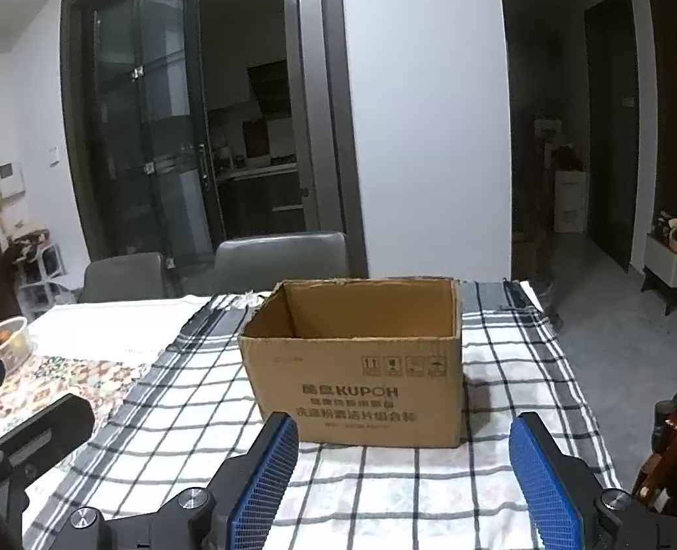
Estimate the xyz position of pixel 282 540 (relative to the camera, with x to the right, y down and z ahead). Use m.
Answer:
(-0.064, 0.254, 0.332)

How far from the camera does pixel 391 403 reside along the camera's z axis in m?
0.401

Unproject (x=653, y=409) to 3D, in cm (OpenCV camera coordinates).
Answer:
(123.7, 52.0, 118.5)

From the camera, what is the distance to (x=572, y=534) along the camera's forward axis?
0.193 ft

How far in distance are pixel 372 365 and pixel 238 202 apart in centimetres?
365.3

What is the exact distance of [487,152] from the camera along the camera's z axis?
1.411 metres

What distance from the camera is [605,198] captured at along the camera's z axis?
2.747 m

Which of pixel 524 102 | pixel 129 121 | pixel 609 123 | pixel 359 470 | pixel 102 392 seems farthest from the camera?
pixel 524 102

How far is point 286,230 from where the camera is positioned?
3787mm

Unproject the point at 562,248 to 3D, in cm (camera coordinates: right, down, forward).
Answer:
(181.3, -24.4, 294.4)

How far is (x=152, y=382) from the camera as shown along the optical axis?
638 mm

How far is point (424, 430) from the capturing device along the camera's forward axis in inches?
16.04

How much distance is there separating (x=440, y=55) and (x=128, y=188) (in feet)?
5.391

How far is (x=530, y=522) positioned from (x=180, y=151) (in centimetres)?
195.8

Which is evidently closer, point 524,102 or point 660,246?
point 660,246

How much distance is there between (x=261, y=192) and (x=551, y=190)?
8.764 feet

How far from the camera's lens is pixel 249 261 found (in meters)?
0.995

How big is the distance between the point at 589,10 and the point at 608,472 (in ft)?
11.792

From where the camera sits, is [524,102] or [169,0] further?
[524,102]

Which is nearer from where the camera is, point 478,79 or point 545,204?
point 478,79

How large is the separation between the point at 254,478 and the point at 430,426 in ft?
1.188

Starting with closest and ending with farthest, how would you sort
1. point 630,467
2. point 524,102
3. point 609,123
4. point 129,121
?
point 630,467 < point 129,121 < point 609,123 < point 524,102

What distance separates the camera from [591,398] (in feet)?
4.413
